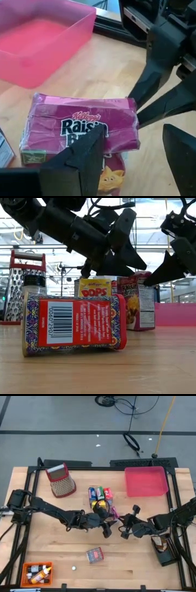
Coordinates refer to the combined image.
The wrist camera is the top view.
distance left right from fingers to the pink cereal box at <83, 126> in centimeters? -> left: 3.0
